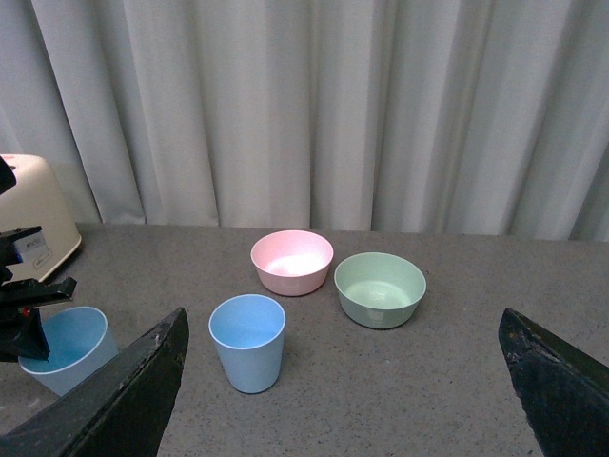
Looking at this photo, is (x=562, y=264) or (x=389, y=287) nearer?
(x=389, y=287)

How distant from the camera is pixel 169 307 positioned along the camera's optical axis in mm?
520

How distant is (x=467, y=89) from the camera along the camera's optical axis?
0.61 meters

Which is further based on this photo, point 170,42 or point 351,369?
point 170,42

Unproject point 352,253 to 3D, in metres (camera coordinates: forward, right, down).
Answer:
(0.637, 0.079, 0.035)

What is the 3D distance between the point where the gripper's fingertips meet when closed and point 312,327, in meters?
0.40

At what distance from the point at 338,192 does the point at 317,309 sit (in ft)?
0.81

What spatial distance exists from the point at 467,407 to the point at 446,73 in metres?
0.46

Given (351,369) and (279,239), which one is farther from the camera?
(279,239)

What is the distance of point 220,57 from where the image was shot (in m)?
0.57

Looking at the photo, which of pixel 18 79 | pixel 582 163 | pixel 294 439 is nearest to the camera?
pixel 294 439

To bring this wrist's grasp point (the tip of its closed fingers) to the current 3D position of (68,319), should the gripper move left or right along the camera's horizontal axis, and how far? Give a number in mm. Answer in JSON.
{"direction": "left", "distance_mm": 252}

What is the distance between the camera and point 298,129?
61.4 cm

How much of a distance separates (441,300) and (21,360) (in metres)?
0.49

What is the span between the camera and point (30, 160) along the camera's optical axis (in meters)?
0.55

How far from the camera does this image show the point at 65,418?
0.206 feet

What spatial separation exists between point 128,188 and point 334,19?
17.65 inches

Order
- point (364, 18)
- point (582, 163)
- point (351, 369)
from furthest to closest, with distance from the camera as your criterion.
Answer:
point (582, 163) → point (364, 18) → point (351, 369)

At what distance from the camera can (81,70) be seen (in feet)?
1.81

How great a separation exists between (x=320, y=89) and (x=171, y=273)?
1.224 ft

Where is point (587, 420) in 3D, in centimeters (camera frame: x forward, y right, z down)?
(7.2, 5.4, 3.6)

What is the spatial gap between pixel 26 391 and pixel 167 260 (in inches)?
10.25

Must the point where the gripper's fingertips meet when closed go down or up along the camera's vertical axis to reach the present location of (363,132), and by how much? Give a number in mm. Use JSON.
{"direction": "up", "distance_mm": 184}

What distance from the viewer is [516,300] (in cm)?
53.3

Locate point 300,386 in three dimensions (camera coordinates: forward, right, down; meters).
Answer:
(0.411, -0.005, 0.166)

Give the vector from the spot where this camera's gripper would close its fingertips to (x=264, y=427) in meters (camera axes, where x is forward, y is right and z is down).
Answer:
(0.269, -0.048, 0.169)

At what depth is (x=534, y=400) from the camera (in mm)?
86
